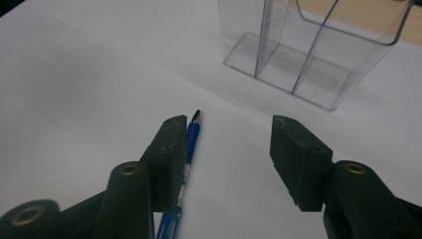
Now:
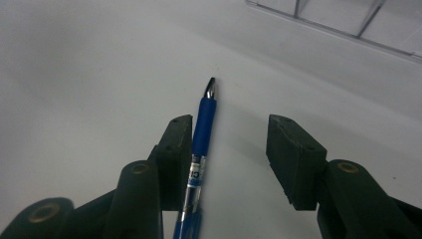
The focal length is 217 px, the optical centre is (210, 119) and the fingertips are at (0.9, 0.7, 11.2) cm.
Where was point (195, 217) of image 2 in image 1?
[178, 212]
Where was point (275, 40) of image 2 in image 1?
[241, 90]
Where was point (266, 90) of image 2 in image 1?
[235, 121]
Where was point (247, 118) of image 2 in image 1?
[221, 140]
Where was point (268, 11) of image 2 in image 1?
[237, 71]
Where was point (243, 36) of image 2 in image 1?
[220, 85]
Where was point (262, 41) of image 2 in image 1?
[233, 89]
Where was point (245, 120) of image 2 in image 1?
[220, 142]
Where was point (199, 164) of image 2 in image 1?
[185, 168]
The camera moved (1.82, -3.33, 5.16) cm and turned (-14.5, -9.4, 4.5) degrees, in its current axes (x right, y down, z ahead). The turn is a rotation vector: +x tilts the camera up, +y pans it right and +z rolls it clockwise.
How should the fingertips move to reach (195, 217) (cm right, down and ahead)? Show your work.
Same point in image 1: (178, 212)
Lens distortion: small
With the camera's turn undone = (178, 212) rotated by (14.5, 9.4, -4.5) degrees = (220, 152)
Parallax in y = 152 - 217 = -65 px
Pixels from centre = 152 - 119 = 33 px
Depth = (focal length × move down - pixels from centre × move ahead) / parallax = (217 × (-3.33) - 33 × 5.16) / (-65) = (-722.61 - 170.28) / (-65) = -892.89 / (-65) = 13.7 cm
Right of the camera = (x - centre x) × depth / focal length = (195 - 210) × 13.7 / 217 = -0.9 cm
Down from the camera = (y - centre y) × depth / focal length = (217 - 119) × 13.7 / 217 = 6.2 cm
From the fingertips = (right, down, depth) - fingertips = (-0.9, 6.2, 13.7) - (0.9, 0.7, 11.2) = (-1.8, 5.5, 2.5) cm
Between the fingers? no
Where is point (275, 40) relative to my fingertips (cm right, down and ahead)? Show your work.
Same point in image 1: (241, 90)
Lens distortion: small
With the camera's turn undone = (241, 90) rotated by (14.5, 9.4, -4.5) degrees = (277, 24)
Parallax in y = 24 - 40 = -16 px
Pixels from centre = 24 - 119 = -95 px
Depth = (focal length × move down - pixels from centre × move ahead) / parallax = (217 × (-3.33) - (-95) × 5.16) / (-16) = (-722.61 - (-490.2)) / (-16) = -232.41 / (-16) = 14.5 cm
Right of the camera = (x - centre x) × depth / focal length = (275 - 210) × 14.5 / 217 = 4.3 cm
Down from the camera = (y - centre y) × depth / focal length = (40 - 119) × 14.5 / 217 = -5.3 cm
From the fingertips = (right, down, depth) - fingertips = (4.3, -5.3, 14.5) - (0.9, 0.7, 11.2) = (3.4, -6.0, 3.3) cm
Between the fingers? no
